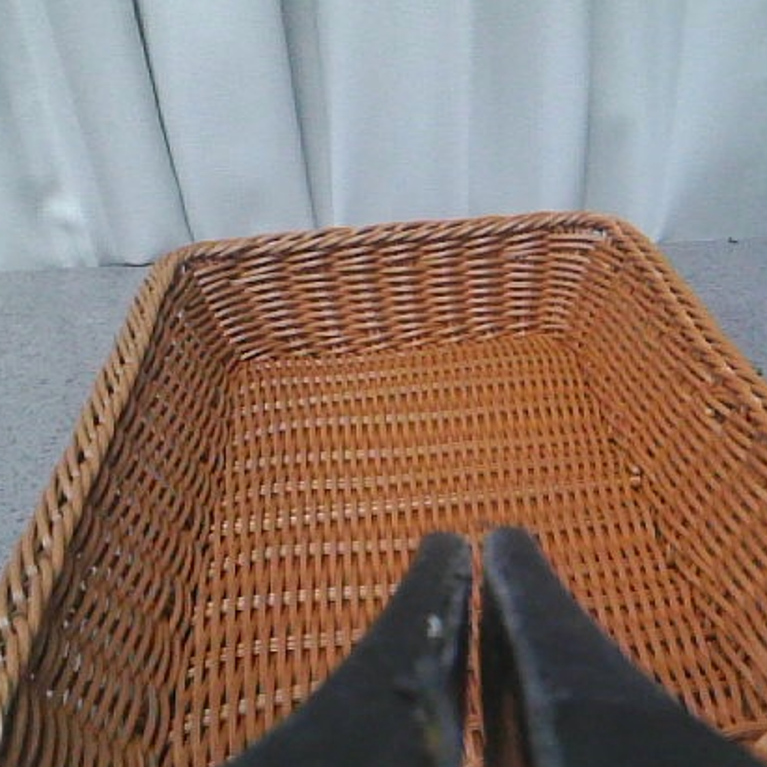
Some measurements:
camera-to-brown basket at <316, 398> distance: 0.435 metres.
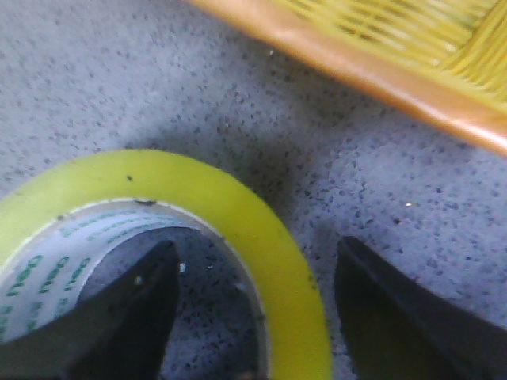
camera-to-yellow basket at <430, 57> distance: 0.152 metres.
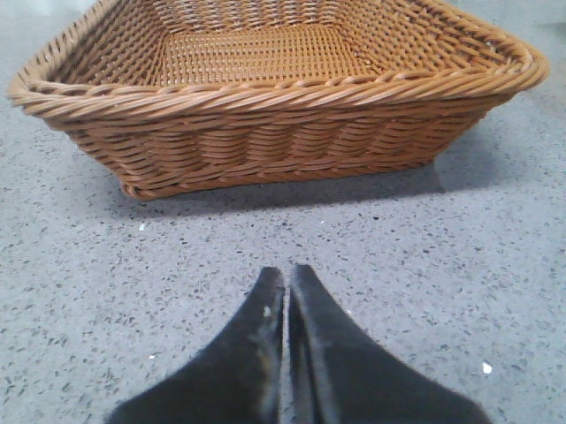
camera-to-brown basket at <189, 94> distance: 0.172 metres.
